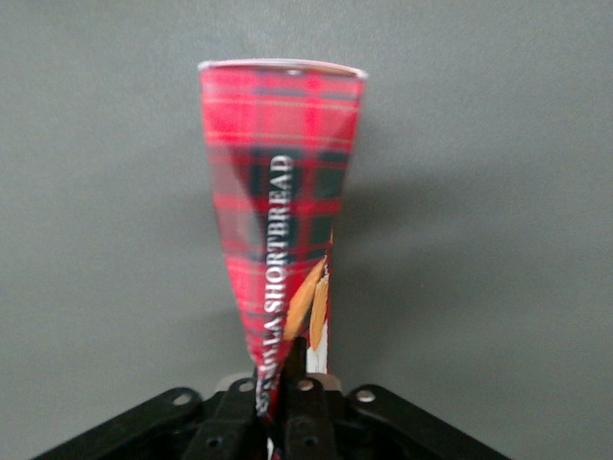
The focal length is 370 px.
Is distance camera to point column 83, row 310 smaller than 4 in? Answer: no
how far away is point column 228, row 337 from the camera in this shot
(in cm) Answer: It's roughly 23.5 cm from the lens.
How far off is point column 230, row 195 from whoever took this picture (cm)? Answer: 9.7 cm, roughly.
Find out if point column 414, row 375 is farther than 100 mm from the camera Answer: yes
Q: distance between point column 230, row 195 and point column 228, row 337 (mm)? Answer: About 161 mm.
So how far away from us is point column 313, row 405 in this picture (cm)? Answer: That's 10.4 cm.
